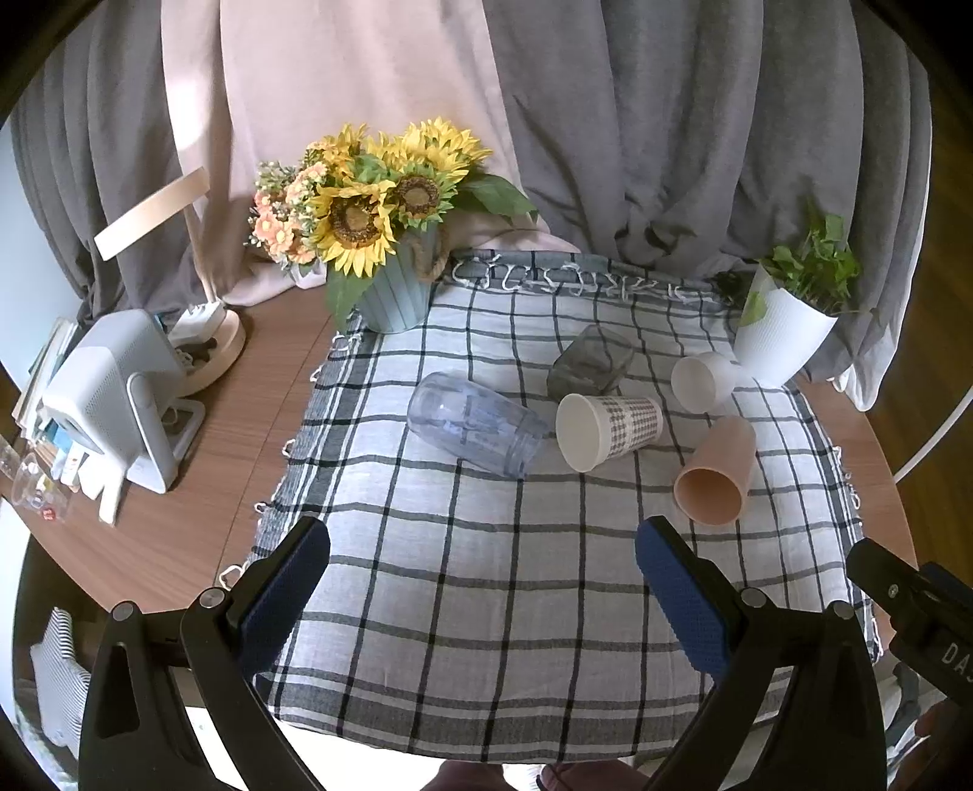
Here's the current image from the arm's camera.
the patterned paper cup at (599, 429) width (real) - 5.8 cm
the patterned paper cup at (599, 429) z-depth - 31.1 cm
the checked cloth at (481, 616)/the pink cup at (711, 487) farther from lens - the pink cup
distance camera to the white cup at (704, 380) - 37.7 cm
